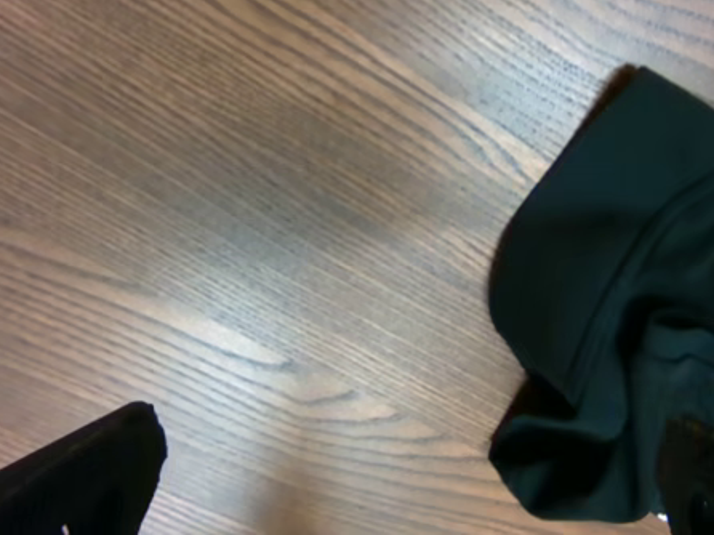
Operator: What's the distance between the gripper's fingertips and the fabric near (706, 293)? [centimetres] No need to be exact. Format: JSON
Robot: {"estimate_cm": 24}
